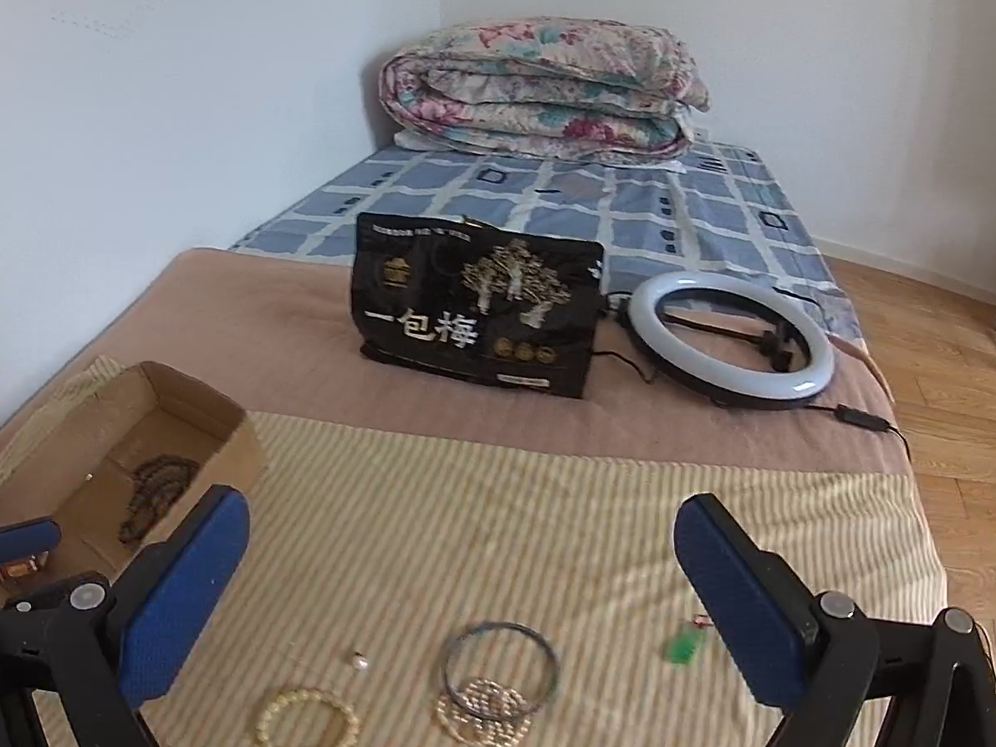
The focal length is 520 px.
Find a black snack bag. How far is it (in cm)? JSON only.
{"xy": [455, 299], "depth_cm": 47.7}
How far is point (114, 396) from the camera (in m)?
0.42
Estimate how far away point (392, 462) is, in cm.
42.1
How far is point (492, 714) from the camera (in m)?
0.25
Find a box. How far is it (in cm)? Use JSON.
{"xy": [74, 477], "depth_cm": 37.5}
